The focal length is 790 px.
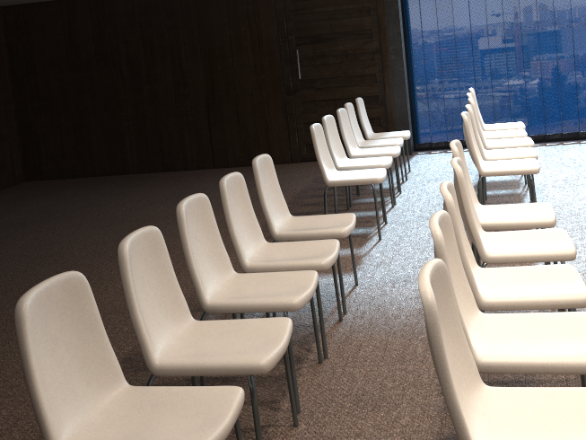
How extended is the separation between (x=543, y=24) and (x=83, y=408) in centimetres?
835

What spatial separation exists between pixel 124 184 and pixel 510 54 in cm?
513

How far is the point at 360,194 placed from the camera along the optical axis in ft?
25.7

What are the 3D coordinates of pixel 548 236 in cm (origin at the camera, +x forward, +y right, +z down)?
(392, 128, 8)

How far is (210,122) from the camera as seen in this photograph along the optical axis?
1046cm

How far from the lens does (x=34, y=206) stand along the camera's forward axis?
9217 mm

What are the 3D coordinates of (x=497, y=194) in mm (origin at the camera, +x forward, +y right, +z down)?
(7157, 1873, -233)

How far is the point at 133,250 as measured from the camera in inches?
117

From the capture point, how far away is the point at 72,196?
962cm

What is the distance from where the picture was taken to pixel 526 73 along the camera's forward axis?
31.4 ft

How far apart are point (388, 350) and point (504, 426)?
1.78m

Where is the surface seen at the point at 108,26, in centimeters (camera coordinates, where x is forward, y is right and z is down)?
(1047, -249, -260)

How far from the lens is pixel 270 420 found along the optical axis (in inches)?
134

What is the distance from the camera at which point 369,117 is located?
32.7 feet

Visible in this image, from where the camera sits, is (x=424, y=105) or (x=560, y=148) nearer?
(x=560, y=148)

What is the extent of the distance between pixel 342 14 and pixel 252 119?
5.95 feet

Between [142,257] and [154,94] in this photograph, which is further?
[154,94]

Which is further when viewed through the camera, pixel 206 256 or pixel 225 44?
pixel 225 44

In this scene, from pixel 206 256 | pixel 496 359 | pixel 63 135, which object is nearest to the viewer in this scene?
pixel 496 359

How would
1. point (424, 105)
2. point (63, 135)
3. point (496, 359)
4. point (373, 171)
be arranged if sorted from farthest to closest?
point (63, 135), point (424, 105), point (373, 171), point (496, 359)

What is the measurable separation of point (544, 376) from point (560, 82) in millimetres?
6838

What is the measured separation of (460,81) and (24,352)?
829cm

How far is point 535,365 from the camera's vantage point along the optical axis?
2.53 metres
